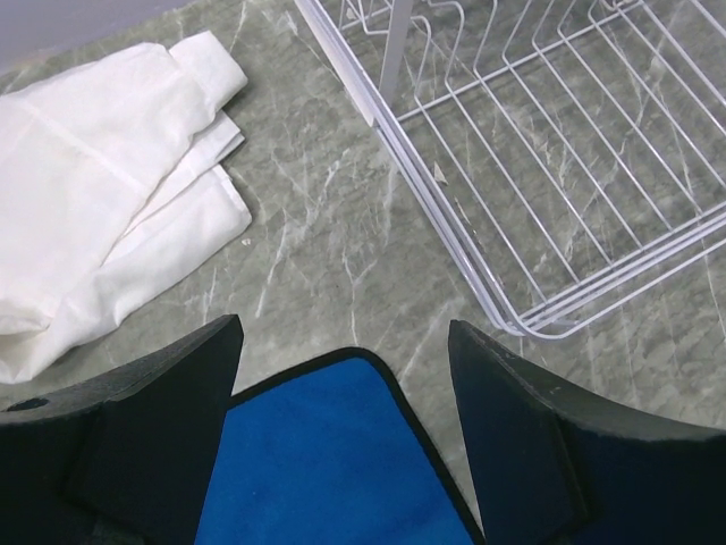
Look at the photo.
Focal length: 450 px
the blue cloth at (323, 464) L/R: left
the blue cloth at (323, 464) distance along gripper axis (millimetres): 19
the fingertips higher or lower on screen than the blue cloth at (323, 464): higher
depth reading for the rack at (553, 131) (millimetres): 395
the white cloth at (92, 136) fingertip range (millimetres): 353
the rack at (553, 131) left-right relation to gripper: right
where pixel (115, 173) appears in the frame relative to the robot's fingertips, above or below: above
